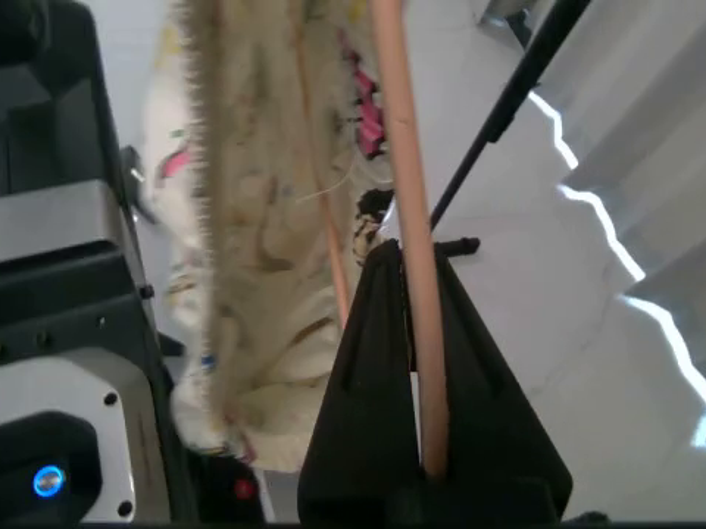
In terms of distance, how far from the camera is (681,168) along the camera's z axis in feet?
4.319

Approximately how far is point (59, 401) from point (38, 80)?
24.6cm

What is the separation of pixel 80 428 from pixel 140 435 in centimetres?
3.5

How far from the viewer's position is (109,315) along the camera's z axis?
314 mm

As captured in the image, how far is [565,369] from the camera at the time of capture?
47.52 inches

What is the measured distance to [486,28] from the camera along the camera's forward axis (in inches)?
73.54

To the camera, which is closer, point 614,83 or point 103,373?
point 103,373

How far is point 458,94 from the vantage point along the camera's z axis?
5.408ft

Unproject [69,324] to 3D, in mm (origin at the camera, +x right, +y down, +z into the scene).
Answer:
(-184, 39, 310)

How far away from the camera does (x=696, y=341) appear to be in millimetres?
1323

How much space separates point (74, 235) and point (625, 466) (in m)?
1.262

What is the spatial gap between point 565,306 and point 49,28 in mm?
1281

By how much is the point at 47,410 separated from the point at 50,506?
0.172ft

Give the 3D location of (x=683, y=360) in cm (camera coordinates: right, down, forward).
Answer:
(92.2, 26.9, 129.3)

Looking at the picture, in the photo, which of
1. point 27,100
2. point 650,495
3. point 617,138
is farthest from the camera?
point 617,138

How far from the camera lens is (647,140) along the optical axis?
4.443ft

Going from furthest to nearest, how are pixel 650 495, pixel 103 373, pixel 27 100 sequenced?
pixel 650 495 > pixel 27 100 > pixel 103 373

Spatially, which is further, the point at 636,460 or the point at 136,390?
the point at 636,460

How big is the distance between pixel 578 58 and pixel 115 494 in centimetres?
181.1

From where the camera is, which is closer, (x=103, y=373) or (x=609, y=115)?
(x=103, y=373)

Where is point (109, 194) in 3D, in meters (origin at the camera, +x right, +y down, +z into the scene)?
(-0.170, -0.049, 0.333)

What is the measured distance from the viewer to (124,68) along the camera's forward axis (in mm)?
1356

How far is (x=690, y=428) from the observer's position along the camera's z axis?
119.5 cm
